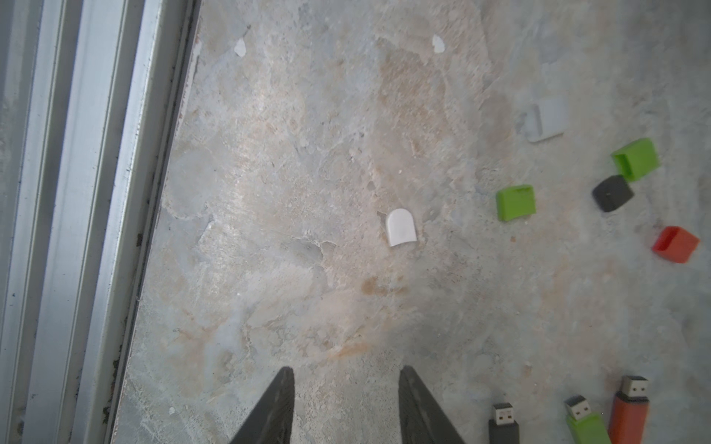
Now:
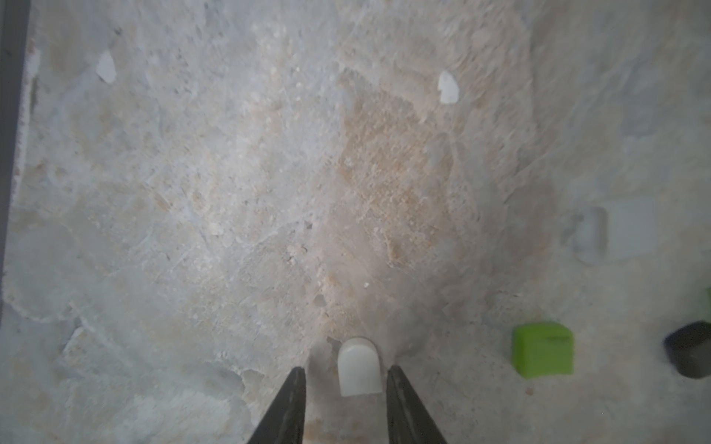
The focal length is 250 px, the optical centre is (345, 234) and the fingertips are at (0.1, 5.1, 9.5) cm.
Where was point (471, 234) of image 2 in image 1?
[461, 131]
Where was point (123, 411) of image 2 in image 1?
[237, 285]
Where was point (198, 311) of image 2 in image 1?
[292, 201]
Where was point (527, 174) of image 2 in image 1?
[490, 90]
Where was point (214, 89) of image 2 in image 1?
[304, 55]
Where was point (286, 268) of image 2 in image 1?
[348, 165]
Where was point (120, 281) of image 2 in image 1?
[241, 184]
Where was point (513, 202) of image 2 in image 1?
[484, 109]
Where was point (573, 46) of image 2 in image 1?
[504, 15]
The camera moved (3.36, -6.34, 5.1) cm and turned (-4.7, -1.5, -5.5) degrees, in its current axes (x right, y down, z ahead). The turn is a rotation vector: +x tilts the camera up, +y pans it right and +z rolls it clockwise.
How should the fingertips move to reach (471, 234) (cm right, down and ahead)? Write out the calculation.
In image 1: (461, 131)
Lens distortion: small, but non-square pixels can throw off triangulation
Depth ≈ 9.4 cm
Right of the camera = (x - centre x) × depth / focal length = (471 - 345) × 9.4 / 250 = 4.7 cm
Down from the camera = (y - centre y) × depth / focal length = (234 - 234) × 9.4 / 250 = 0.0 cm
From the fingertips = (right, down, depth) - fingertips = (4.7, 0.0, 9.4) - (0.1, 5.1, 9.5) = (4.6, -5.1, -0.1) cm
Would the fingertips close on that exact spot? no
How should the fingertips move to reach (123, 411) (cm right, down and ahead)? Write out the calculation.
In image 1: (237, 285)
Lens distortion: small
Without the rotation = (237, 285) rotated by (4.7, 1.5, 5.5) degrees = (243, 254)
Disparity in y = 254 - 411 = -157 px
Pixels from centre = 254 - 234 = 20 px
Depth = (focal length × move down - pixels from centre × move ahead) / disparity = (250 × (-6.34) - 20 × 5.1) / (-157) = (-1585 - 102) / (-157) = -1687 / (-157) = 10.7 cm
Right of the camera ≈ -9.6 cm
Down from the camera ≈ 7.1 cm
From the fingertips = (right, down, depth) - fingertips = (-9.6, 7.1, 10.7) - (0.1, 5.1, 9.5) = (-9.7, 2.0, 1.2) cm
Would the fingertips close on that exact spot? no
